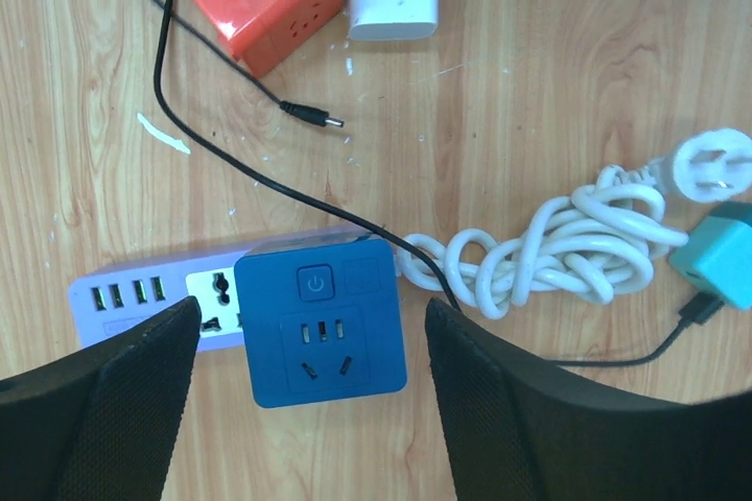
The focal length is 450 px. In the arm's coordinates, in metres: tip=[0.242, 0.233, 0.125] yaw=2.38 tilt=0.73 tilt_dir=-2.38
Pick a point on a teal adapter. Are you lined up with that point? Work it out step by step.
Teal adapter: at (726, 261)
Spot straight below the gripper: (312, 295)
Offset right in the picture ≈ 0.215 m
Offset up in the picture ≈ 0.002 m
Picture right, in the arm's axes = (cos(yaw), sin(yaw)) = (cos(2.38), sin(2.38)) = (-0.724, 0.690)
Picture up, in the arm's axes = (-sin(yaw), cos(yaw)) = (-0.690, -0.724)
Move = offset right · picture right + offset up · picture up = 0.215 · (-0.724, 0.690) + 0.002 · (-0.690, -0.724) = (-0.157, 0.147) m
Goal = tip + move = (0.242, 0.233) + (-0.157, 0.147) = (0.085, 0.380) m
Distance to move = √((-0.157)² + 0.147²) = 0.215 m
Lined up (within 0.02 m)? 0.215 ≥ 0.02, so no
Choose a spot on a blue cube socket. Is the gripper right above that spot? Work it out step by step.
Blue cube socket: at (313, 281)
Spot straight below the gripper: (312, 295)
Offset right in the picture ≈ 0.001 m
Offset up in the picture ≈ 0.005 m
Picture right, in the arm's axes = (cos(yaw), sin(yaw)) = (cos(2.38), sin(2.38)) = (-0.724, 0.690)
Picture up, in the arm's axes = (-sin(yaw), cos(yaw)) = (-0.690, -0.724)
Move = offset right · picture right + offset up · picture up = 0.001 · (-0.724, 0.690) + 0.005 · (-0.690, -0.724) = (-0.004, -0.003) m
Goal = tip + move = (0.242, 0.233) + (-0.004, -0.003) = (0.238, 0.230) m
Distance to move = √((-0.004)² + (-0.003)²) = 0.005 m
Lined up (within 0.02 m)? 0.005 < 0.02, so yes
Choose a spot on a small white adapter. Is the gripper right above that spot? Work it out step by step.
Small white adapter: at (384, 20)
Spot straight below the gripper: (312, 295)
Offset right in the picture ≈ 0.034 m
Offset up in the picture ≈ 0.117 m
Picture right, in the arm's axes = (cos(yaw), sin(yaw)) = (cos(2.38), sin(2.38)) = (-0.724, 0.690)
Picture up, in the arm's axes = (-sin(yaw), cos(yaw)) = (-0.690, -0.724)
Move = offset right · picture right + offset up · picture up = 0.034 · (-0.724, 0.690) + 0.117 · (-0.690, -0.724) = (-0.105, -0.061) m
Goal = tip + move = (0.242, 0.233) + (-0.105, -0.061) = (0.137, 0.172) m
Distance to move = √((-0.105)² + (-0.061)²) = 0.121 m
Lined up (within 0.02 m)? 0.121 ≥ 0.02, so no
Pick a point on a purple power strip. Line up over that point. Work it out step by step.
Purple power strip: at (108, 305)
Spot straight below the gripper: (312, 295)
Offset right in the picture ≈ -0.104 m
Offset up in the picture ≈ -0.022 m
Picture right, in the arm's axes = (cos(yaw), sin(yaw)) = (cos(2.38), sin(2.38)) = (-0.724, 0.690)
Picture up, in the arm's axes = (-sin(yaw), cos(yaw)) = (-0.690, -0.724)
Move = offset right · picture right + offset up · picture up = -0.104 · (-0.724, 0.690) + (-0.022) · (-0.690, -0.724) = (0.090, -0.056) m
Goal = tip + move = (0.242, 0.233) + (0.090, -0.056) = (0.332, 0.177) m
Distance to move = √(0.090² + (-0.056)²) = 0.106 m
Lined up before the move (within 0.02 m)? 0.106 ≥ 0.02, so no
